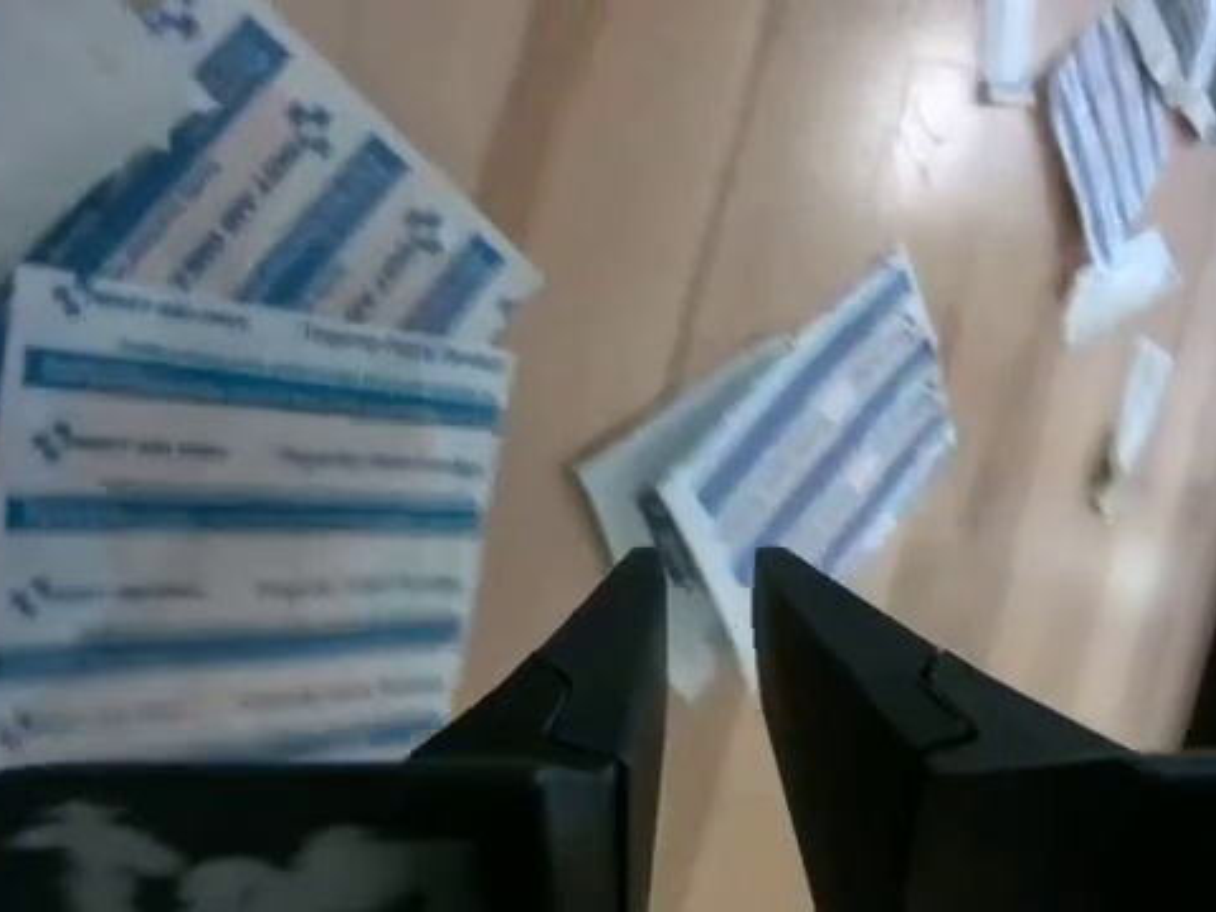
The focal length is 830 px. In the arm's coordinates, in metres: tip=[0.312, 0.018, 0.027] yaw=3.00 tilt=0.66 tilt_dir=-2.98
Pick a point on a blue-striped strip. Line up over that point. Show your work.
Blue-striped strip: at (819, 444)
Going straight down, the gripper lands at: (584, 534)
Error right in the image ≈ 0.058 m
Error up in the image ≈ 0.009 m
Image right, in the arm's axes = (cos(yaw), sin(yaw)) = (cos(3.00), sin(3.00)) = (-0.990, 0.141)
Image up, in the arm's axes = (-sin(yaw), cos(yaw)) = (-0.141, -0.990)
Move = error right × image right + error up × image up = 0.058 × (-0.990, 0.141) + 0.009 × (-0.141, -0.990) = (-0.059, -0.001) m
Goal = tip + move = (0.312, 0.018) + (-0.059, -0.001) = (0.253, 0.017) m
Distance to move = √((-0.059)² + (-0.001)²) = 0.059 m
Lined up to begin with (within 0.02 m)? 0.059 ≥ 0.02, so no
